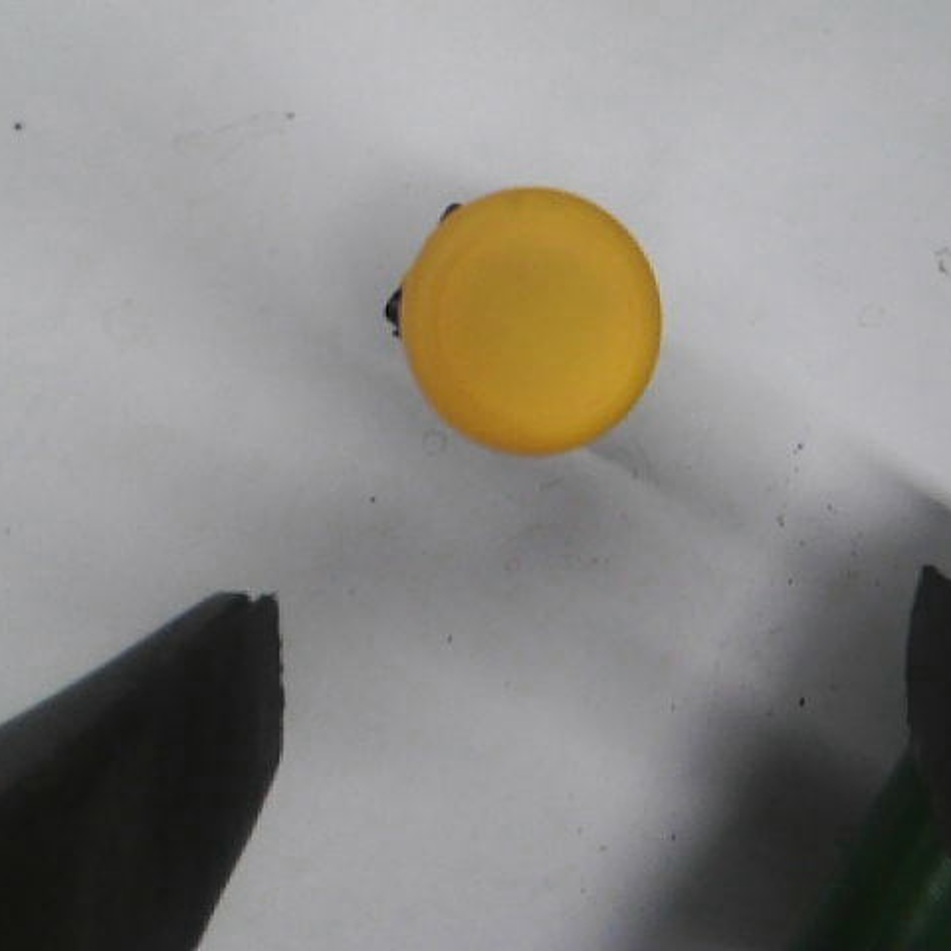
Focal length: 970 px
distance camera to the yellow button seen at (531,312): 14.0 cm
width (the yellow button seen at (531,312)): 3.8 cm
